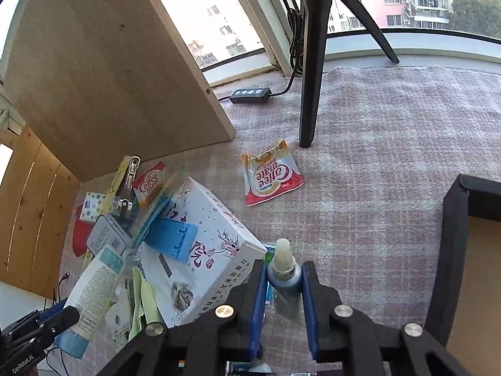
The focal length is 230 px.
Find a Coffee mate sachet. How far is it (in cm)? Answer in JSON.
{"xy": [271, 177], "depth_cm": 24.5}
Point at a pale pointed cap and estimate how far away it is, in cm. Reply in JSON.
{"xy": [283, 260], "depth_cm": 10.4}
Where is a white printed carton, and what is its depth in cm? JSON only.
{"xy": [207, 249], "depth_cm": 18.8}
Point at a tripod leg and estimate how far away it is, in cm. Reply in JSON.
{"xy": [313, 67], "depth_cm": 18.4}
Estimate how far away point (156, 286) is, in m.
0.20
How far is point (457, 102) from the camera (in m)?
0.20
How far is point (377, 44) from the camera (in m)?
0.26
